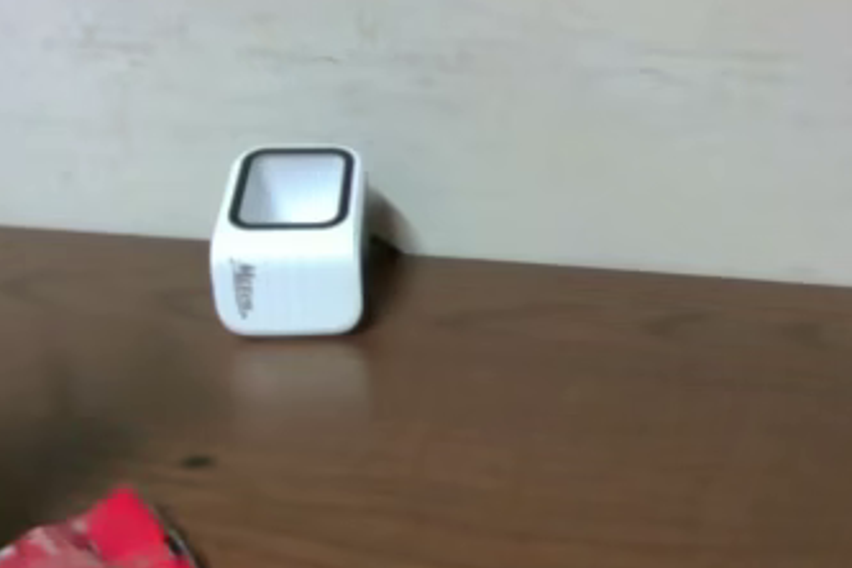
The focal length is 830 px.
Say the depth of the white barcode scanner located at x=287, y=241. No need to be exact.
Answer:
roughly 48cm
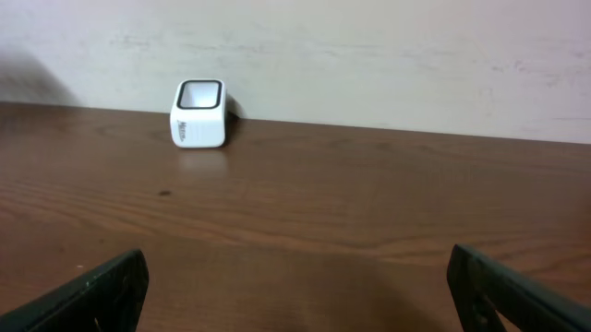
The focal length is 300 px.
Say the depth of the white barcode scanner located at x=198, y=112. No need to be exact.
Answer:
roughly 48cm
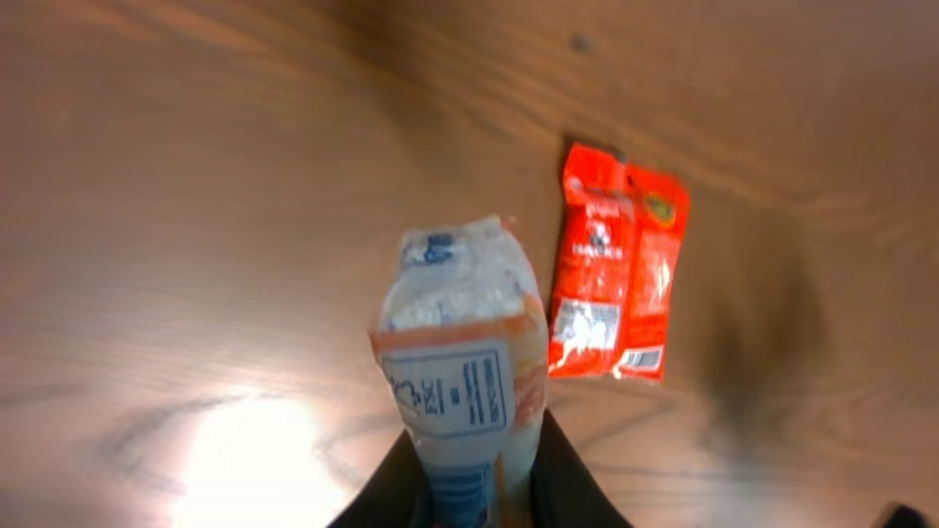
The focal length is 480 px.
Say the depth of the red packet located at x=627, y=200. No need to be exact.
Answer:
roughly 33cm
